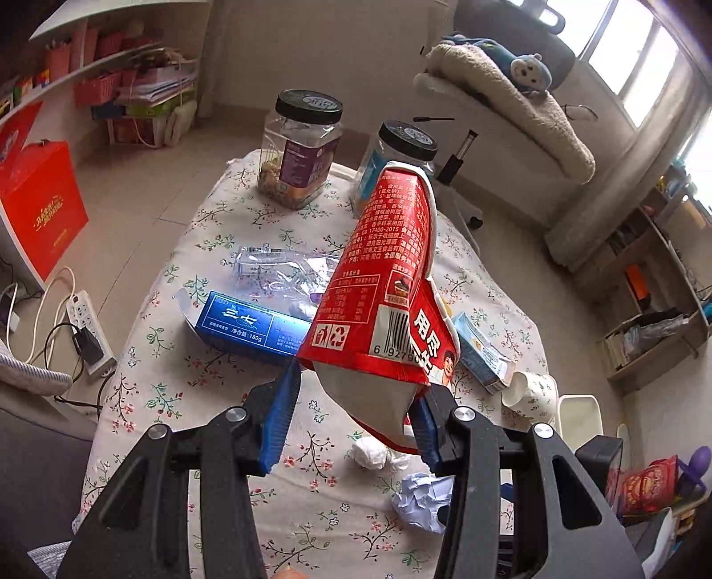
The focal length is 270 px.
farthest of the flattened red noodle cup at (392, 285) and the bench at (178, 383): bench
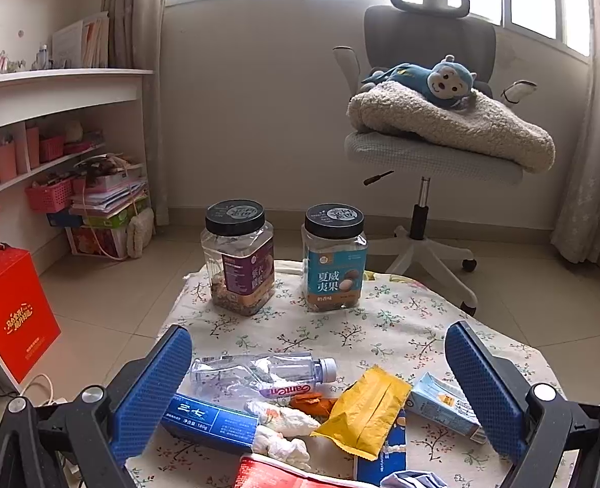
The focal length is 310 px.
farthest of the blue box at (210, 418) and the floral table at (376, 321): floral table
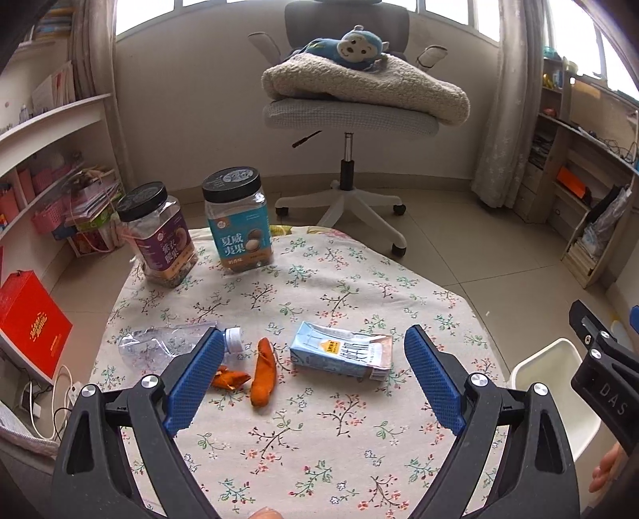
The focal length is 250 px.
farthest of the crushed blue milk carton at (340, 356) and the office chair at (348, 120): office chair
